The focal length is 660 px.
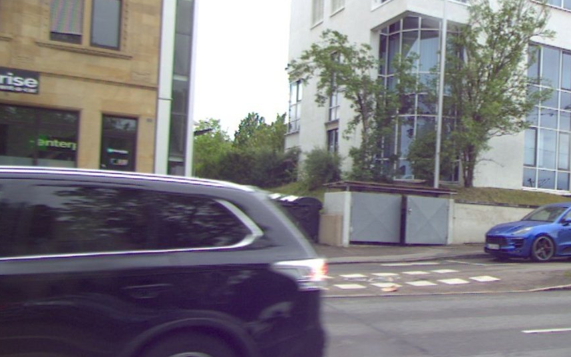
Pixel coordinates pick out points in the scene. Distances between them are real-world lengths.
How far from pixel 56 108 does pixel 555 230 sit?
1764cm

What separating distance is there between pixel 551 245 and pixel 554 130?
1228 centimetres

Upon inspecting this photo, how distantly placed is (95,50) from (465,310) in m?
16.4

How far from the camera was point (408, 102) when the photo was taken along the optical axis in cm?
2454

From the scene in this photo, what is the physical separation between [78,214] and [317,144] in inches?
912

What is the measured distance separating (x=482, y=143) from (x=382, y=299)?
17.9 metres

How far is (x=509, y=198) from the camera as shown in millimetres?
21903

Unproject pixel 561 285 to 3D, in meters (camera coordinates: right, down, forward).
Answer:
(4.97, 1.84, 11.17)

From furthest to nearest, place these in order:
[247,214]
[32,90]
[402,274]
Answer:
[32,90]
[402,274]
[247,214]

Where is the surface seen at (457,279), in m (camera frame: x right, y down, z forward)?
(3.19, 1.79, 11.79)

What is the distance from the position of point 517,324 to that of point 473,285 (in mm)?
3505

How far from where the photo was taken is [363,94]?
24.0m

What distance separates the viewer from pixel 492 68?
22.9 meters

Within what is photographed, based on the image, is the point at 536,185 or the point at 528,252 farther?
the point at 536,185

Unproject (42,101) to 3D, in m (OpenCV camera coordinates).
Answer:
(-7.16, -2.20, 21.21)

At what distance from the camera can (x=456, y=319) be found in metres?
7.85

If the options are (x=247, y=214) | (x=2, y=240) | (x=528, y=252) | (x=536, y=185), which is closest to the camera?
(x=2, y=240)

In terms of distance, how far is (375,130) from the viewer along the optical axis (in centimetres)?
2369

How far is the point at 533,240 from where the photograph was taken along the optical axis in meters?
16.5

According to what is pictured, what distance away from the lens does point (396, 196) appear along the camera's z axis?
20625 millimetres

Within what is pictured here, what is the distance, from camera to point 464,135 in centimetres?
2260

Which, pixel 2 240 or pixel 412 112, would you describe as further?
pixel 412 112

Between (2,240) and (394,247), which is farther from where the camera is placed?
(394,247)
